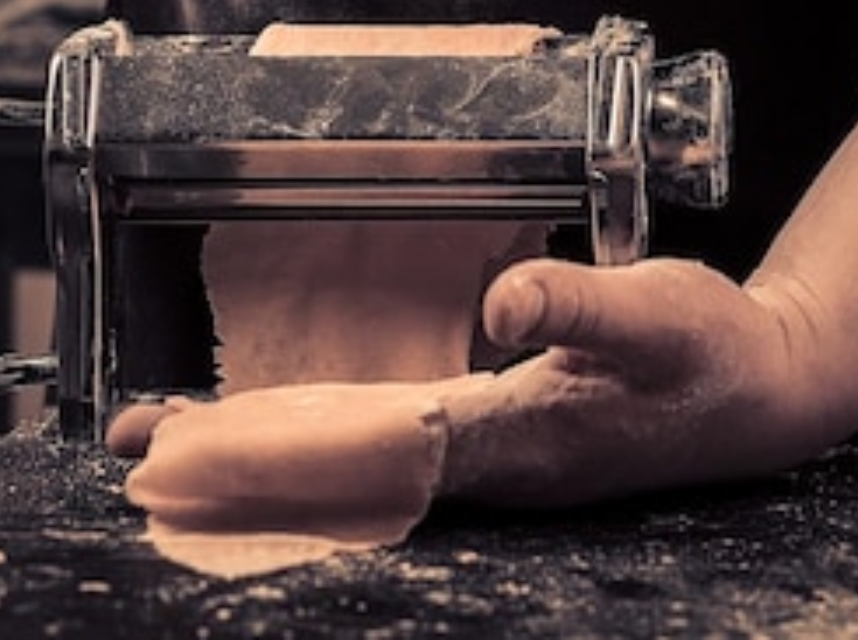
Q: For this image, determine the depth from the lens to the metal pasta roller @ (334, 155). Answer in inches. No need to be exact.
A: ~50 in.
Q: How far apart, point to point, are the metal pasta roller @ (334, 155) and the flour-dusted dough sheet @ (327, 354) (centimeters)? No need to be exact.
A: ~8 cm.
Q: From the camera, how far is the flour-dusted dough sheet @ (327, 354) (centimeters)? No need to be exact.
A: ~133 cm.
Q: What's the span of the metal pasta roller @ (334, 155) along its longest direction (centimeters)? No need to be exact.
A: ~21 cm.
